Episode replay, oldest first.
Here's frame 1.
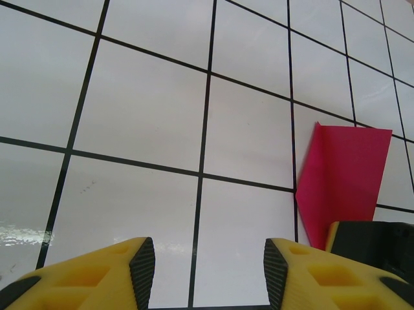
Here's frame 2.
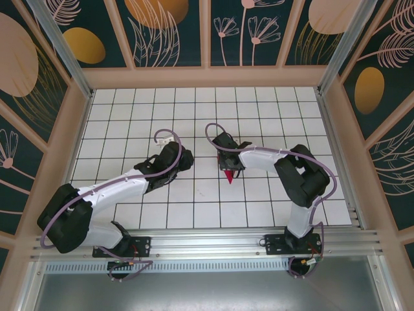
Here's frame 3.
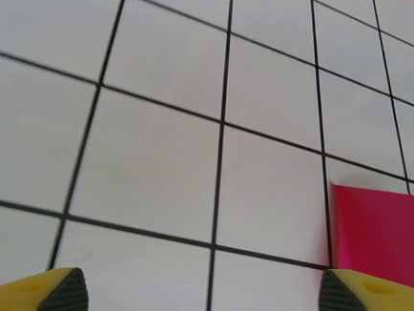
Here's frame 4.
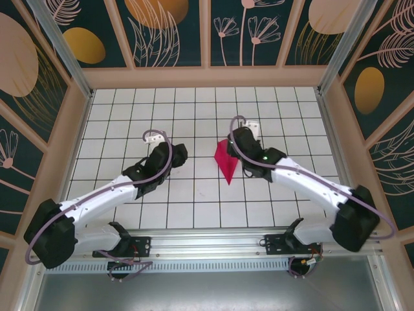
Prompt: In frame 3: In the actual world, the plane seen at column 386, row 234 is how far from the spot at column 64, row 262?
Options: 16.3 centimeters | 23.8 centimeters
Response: 23.8 centimeters

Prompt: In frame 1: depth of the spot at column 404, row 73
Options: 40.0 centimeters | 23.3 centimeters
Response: 40.0 centimeters

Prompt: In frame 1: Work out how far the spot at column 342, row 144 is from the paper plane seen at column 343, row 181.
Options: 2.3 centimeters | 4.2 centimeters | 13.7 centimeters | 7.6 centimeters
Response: 4.2 centimeters

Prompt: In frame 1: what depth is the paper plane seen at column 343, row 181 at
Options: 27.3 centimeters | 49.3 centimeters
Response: 27.3 centimeters

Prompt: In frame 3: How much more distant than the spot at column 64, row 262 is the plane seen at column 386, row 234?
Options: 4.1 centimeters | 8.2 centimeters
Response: 8.2 centimeters

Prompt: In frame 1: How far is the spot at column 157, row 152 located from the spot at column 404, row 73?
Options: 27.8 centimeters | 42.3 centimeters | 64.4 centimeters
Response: 42.3 centimeters

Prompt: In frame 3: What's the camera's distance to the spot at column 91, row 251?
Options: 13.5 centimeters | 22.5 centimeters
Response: 22.5 centimeters

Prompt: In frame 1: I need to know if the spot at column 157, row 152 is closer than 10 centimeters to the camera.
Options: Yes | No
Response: No

